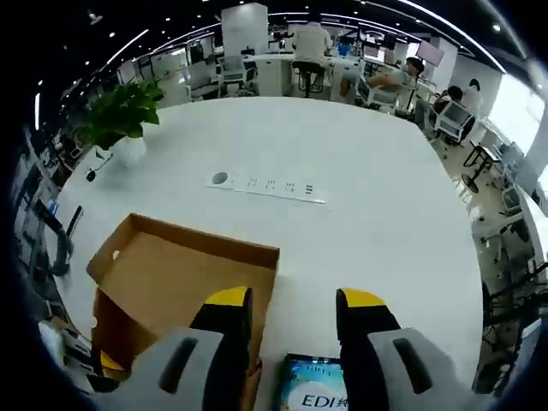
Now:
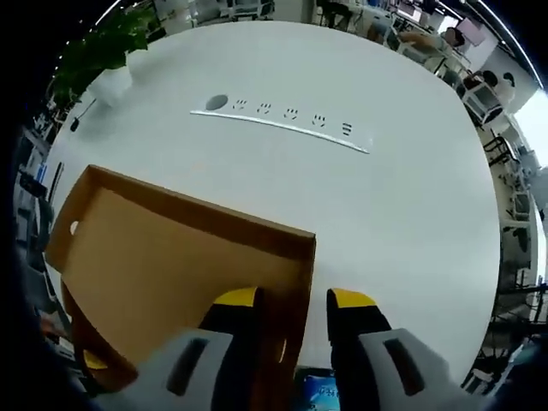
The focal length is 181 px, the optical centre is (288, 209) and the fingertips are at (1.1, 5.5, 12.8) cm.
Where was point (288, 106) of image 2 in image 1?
[268, 178]
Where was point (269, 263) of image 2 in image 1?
[259, 271]
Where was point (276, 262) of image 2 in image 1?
[263, 272]
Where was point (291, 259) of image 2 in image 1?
[271, 269]
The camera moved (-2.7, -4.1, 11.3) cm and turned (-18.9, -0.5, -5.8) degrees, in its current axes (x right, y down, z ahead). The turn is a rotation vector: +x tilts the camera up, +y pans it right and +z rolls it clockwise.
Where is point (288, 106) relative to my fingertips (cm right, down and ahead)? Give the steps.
In image 1: (268, 178)
Lens distortion: large, but it mostly cancels out here
With the camera's turn undone = (268, 178) rotated by (18.9, 0.5, 5.8) degrees = (274, 108)
Shift in x = 274 - 288 = -14 px
Pixels from centre = 274 - 288 = -14 px
Depth = (focal length · move right - pixels from centre · move ahead) / shift = (181 · (-2.7) - (-14) · 11.3) / (-14) = (-488.7 - (-158.2)) / (-14) = -330.5 / (-14) = 23.6 cm
Right of the camera ≈ 0.0 cm
Down from the camera ≈ -15.1 cm
From the fingertips = (right, down, depth) - fingertips = (0.0, -15.1, 23.6) - (1.1, 5.5, 12.8) = (-1.1, -20.6, 10.8) cm
Between the fingers? no
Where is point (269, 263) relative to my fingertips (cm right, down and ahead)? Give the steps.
In image 1: (259, 271)
Lens distortion: too large to triangulate
Depth ≈ 14.0 cm
Right of the camera = (x - centre x) · depth / focal length = (269 - 288) · 14.0 / 181 = -1.5 cm
Down from the camera = (y - centre y) · depth / focal length = (263 - 209) · 14.0 / 181 = 4.2 cm
From the fingertips = (right, down, depth) - fingertips = (-1.5, 4.2, 14.0) - (1.1, 5.5, 12.8) = (-2.6, -1.3, 1.2) cm
Between the fingers? maybe
